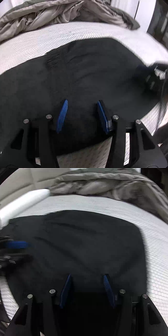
From the lens, the black pants at (84, 77) is about 17.6 cm away.
From the lens, pixel (118, 70) is about 19.8 cm away.
From the lens, pixel (37, 89) is about 15.1 cm away.
From the lens, pixel (35, 88) is about 15.2 cm away.
From the lens, pixel (118, 129) is about 6.2 cm away.
From the lens, pixel (73, 17) is about 46.4 cm away.
From where the picture was taken, pixel (109, 123) is about 7.2 cm away.
